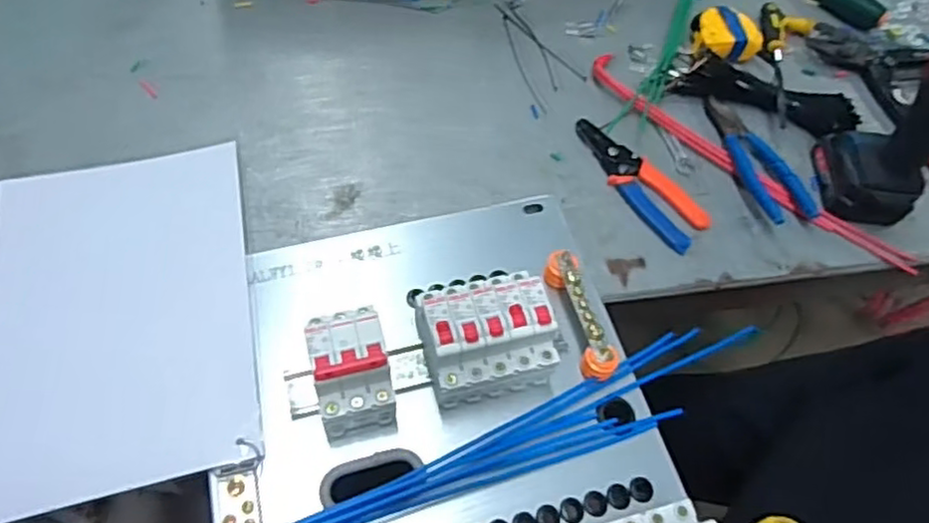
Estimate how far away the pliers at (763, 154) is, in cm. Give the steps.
Edge pixels: (707, 97), (808, 221)
True size across the view: about 15.9 cm
Apparent size = sqrt((808 - 707)^2 + (221 - 97)^2) = 160 px
Focal length: about 680 px
Depth = focal length * true size / apparent size = 680 * 15.9 / 160 = 67.6 cm
